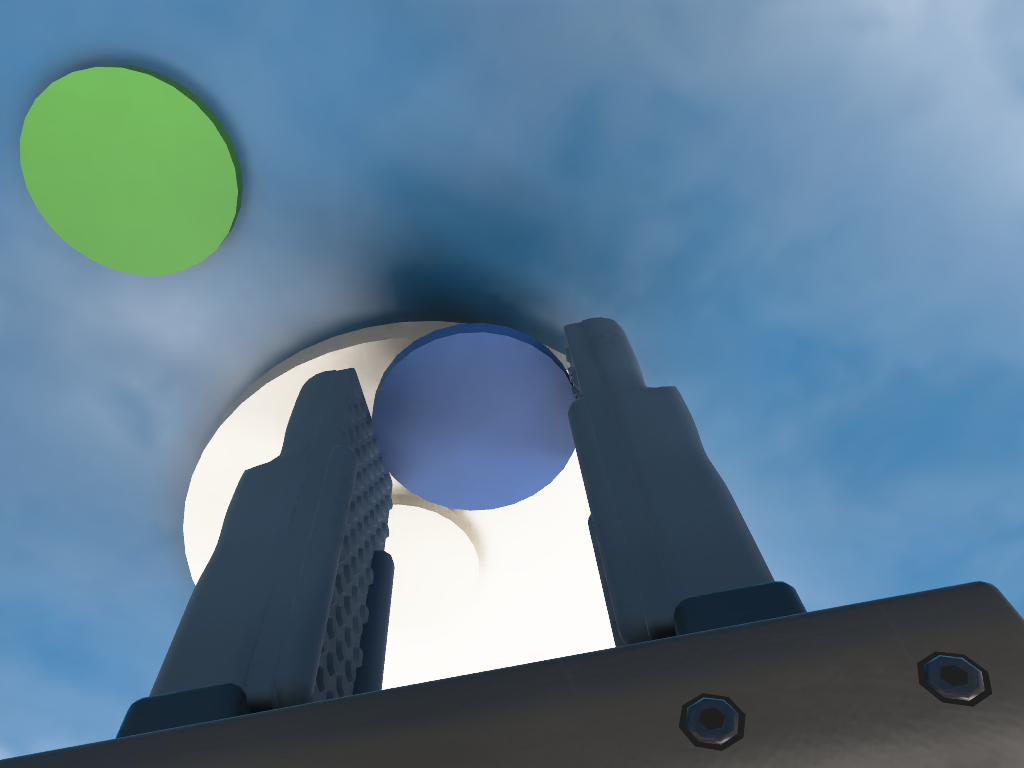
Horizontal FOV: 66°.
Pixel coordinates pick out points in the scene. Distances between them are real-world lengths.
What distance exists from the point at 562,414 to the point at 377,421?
0.115ft

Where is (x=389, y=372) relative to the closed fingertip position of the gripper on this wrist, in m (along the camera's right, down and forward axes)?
(-0.015, -0.007, -0.009)

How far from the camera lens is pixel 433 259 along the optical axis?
16.7 centimetres

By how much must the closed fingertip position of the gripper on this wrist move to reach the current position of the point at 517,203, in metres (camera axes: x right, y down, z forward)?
(0.009, -0.042, 0.009)

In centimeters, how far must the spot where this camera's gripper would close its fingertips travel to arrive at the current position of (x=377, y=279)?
3.8

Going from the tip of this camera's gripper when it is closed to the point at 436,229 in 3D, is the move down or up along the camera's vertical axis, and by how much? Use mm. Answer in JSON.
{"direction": "up", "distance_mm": 37}

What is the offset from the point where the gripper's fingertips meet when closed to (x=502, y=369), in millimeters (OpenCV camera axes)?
(6, -7, -8)

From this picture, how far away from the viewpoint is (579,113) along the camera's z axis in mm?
155

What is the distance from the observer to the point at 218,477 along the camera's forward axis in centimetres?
18.1

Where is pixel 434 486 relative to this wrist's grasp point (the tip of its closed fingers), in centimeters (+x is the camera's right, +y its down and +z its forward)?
(-0.8, 1.6, 0.4)

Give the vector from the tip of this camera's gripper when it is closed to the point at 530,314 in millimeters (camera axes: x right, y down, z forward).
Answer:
(12, -20, 21)

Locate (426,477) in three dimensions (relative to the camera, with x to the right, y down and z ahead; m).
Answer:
(-0.017, 0.019, 0.156)

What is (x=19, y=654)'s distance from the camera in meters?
0.21

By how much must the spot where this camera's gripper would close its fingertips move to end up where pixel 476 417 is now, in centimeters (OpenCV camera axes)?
(0.1, 0.2, -0.4)

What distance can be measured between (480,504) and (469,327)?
0.04 meters

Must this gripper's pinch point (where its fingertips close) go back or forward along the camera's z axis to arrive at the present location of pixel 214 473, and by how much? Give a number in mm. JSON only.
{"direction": "forward", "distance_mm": 27}

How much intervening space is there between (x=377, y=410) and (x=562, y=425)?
0.04 metres

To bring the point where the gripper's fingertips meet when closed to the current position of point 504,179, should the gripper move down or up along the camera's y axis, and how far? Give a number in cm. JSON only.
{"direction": "up", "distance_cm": 4.6}

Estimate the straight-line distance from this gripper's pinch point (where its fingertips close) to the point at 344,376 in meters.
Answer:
0.03

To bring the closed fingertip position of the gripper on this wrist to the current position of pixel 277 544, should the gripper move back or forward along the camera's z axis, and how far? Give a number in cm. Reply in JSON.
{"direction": "back", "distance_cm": 5.1}
